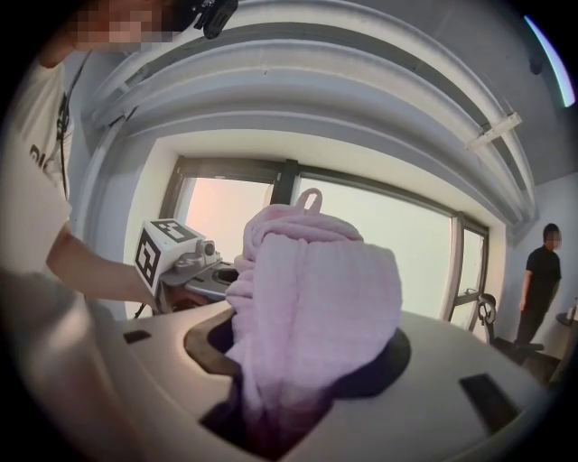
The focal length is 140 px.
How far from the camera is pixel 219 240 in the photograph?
845 millimetres

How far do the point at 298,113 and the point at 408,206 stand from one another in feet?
3.399

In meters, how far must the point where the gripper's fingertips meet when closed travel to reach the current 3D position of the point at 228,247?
0.835

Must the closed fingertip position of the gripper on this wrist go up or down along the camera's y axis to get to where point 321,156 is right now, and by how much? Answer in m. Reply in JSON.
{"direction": "up", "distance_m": 0.470}

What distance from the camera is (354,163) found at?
71.1cm

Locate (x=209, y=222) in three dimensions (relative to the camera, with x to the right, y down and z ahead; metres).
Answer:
(-0.567, -0.047, 0.863)

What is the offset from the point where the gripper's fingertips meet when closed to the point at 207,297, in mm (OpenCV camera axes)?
(-78, 16, 11)

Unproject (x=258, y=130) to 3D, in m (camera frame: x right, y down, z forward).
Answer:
(-0.157, -0.485, 0.573)

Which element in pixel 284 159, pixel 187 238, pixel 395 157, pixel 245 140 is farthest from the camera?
pixel 284 159

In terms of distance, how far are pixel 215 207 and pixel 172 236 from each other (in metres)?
0.835

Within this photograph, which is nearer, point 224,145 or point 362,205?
point 224,145

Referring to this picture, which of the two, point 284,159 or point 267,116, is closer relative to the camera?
point 267,116

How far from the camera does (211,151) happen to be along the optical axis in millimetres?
783

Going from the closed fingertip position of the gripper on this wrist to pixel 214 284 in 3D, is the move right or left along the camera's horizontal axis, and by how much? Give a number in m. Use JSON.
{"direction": "left", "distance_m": 0.075}

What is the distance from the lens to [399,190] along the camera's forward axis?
0.818 metres

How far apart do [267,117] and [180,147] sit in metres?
0.679

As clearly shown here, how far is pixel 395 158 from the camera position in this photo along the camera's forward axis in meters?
0.554

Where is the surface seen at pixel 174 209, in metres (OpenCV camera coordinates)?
(-0.882, -0.148, 0.848)

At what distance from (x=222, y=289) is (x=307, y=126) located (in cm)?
74.1

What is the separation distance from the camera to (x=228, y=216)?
0.854 m

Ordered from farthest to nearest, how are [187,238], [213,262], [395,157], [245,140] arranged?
[245,140], [395,157], [213,262], [187,238]

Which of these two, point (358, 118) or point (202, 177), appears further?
point (202, 177)

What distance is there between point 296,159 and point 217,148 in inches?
20.61

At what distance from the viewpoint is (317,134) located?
1.860ft

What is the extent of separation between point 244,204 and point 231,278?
75.6 centimetres

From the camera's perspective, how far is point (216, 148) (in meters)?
0.748

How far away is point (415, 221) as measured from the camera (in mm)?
869
